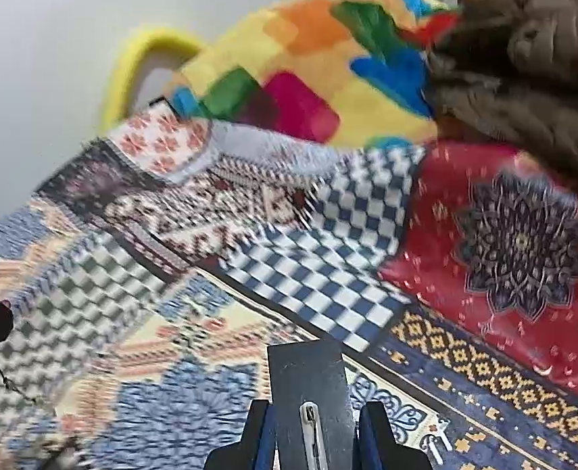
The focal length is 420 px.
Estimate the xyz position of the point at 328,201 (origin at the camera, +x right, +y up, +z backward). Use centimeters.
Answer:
(3.5, 3.1, -37.5)

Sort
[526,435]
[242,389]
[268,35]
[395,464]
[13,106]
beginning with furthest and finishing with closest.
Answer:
[13,106], [268,35], [242,389], [526,435], [395,464]

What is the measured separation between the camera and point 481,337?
0.258 metres

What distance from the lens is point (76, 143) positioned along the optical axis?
101.9cm

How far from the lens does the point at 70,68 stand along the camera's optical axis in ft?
3.027

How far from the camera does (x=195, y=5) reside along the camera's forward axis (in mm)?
1103

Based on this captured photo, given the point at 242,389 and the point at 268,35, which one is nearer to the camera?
the point at 242,389

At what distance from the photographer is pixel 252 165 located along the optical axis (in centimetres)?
49.4

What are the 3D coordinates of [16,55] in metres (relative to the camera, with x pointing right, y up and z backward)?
(-0.656, 0.470, -0.796)

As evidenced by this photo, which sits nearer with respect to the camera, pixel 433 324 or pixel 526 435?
pixel 526 435

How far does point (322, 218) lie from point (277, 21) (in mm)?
367

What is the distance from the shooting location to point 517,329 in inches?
10.18

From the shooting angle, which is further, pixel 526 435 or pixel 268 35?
pixel 268 35

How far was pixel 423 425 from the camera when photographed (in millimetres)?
199

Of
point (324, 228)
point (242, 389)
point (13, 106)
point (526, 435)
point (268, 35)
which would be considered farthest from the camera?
point (13, 106)

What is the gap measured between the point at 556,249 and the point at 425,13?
594 millimetres

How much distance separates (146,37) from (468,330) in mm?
1105

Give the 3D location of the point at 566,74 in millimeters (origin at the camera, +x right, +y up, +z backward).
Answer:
(202, 132, -248)

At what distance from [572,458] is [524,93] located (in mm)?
288

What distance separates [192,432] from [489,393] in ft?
0.573

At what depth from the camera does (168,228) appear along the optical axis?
36.9 cm

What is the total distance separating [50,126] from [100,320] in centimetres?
87.4

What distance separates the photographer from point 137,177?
0.516 meters
